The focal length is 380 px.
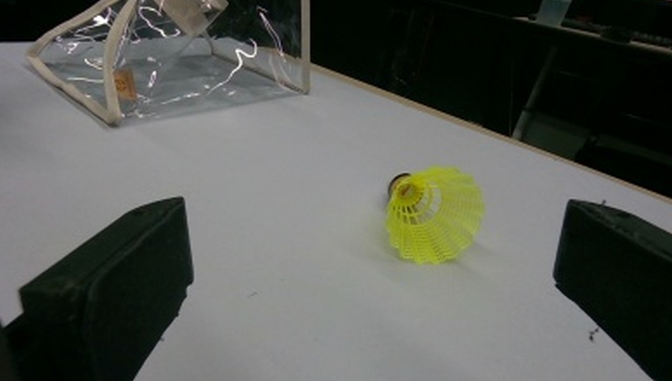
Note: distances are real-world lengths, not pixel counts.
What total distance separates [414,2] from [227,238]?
1.195 metres

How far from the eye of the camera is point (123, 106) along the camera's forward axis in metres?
0.355

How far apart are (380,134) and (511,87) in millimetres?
1540

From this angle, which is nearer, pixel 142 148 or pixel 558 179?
pixel 142 148

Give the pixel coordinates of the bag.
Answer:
(174, 54)

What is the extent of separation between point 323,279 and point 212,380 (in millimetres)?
80

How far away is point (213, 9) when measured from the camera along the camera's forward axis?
1.482 feet

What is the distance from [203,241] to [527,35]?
1.138 meters

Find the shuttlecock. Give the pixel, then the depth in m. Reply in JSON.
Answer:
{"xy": [433, 213], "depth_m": 0.270}

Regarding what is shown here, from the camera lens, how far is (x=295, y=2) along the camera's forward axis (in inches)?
17.85

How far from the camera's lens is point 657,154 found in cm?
89.4

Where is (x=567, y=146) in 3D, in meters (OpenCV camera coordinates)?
(0.919, -0.176, 1.475)

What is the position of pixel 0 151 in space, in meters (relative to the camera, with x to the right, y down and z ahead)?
(-0.248, -0.029, 0.280)

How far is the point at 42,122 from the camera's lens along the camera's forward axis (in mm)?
328

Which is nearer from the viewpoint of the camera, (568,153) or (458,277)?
(458,277)

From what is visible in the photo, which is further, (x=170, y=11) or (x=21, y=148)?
(x=170, y=11)

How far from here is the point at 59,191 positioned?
251 millimetres

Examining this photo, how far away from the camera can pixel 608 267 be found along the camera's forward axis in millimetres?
76

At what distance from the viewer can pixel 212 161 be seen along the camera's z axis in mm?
314
